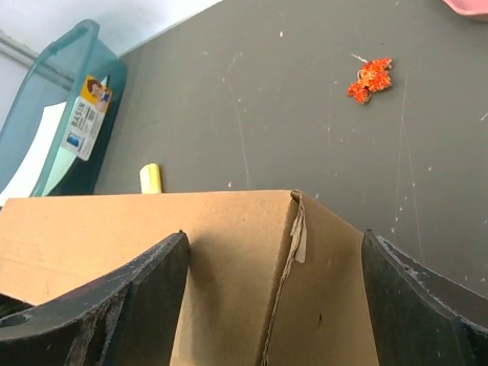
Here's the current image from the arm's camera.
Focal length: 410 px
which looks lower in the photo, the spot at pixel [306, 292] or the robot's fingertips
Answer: the spot at pixel [306, 292]
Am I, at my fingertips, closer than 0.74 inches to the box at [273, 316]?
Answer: no
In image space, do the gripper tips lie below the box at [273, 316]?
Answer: no
